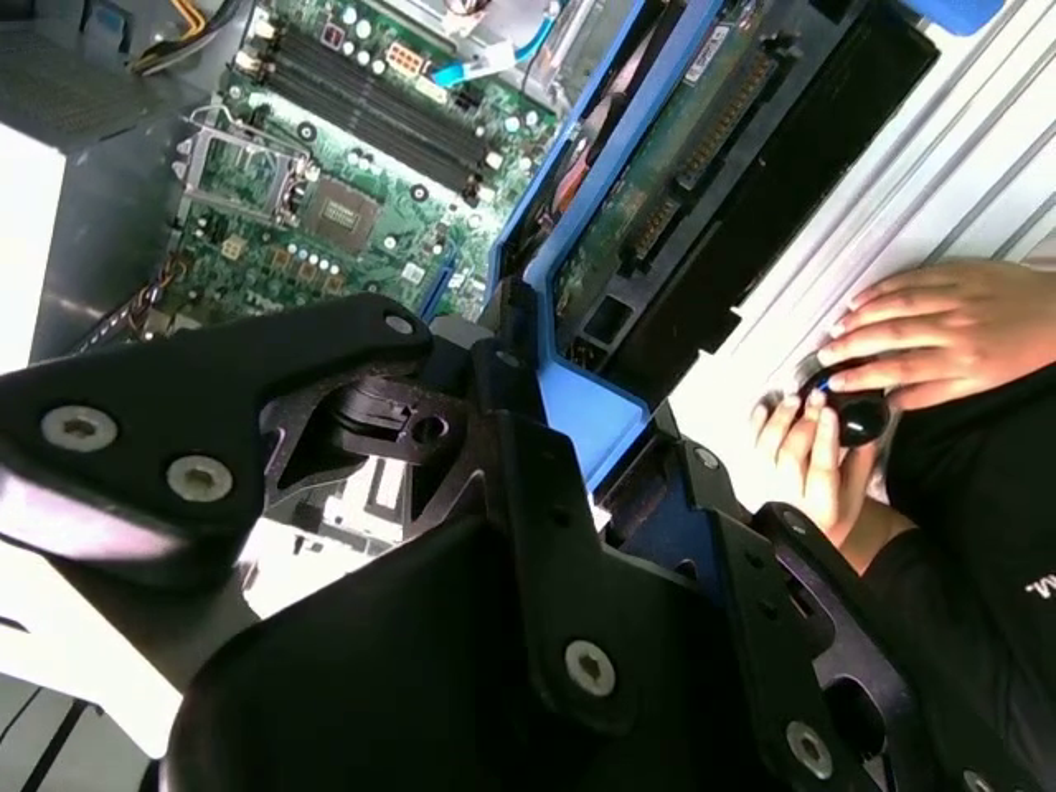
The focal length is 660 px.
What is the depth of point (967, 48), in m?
0.389
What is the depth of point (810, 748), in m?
0.071
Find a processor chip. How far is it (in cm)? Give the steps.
Pixel: (342, 215)
Edge pixels: (310, 201), (370, 229)
Size in the image = √((370 − 310)² + (229 − 201)²) = 66 px
True size ≈ 4.0 cm
Depth = focal length × true size / size in the image = 660 × 4.0 / 66 = 40.0 cm
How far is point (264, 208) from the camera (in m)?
0.409
